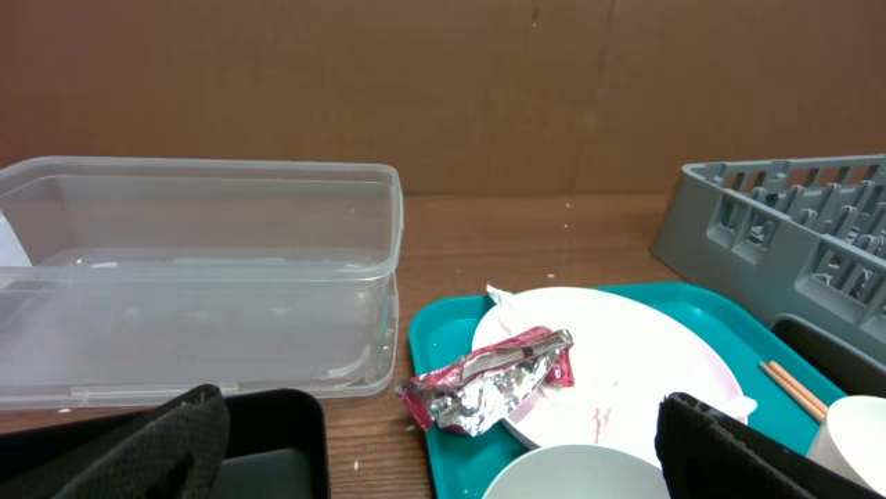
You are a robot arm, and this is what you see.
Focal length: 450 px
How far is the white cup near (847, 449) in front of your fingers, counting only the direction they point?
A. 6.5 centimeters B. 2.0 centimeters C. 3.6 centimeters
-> A
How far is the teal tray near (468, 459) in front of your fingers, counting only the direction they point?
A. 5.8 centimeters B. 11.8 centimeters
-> B
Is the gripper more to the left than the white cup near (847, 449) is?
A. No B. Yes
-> B
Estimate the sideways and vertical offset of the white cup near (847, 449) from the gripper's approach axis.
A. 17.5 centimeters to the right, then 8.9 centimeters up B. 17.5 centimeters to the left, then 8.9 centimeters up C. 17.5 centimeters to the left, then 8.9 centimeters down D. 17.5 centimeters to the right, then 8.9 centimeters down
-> D
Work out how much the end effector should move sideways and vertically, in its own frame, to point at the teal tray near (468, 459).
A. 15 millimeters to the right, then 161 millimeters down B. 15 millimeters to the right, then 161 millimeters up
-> A
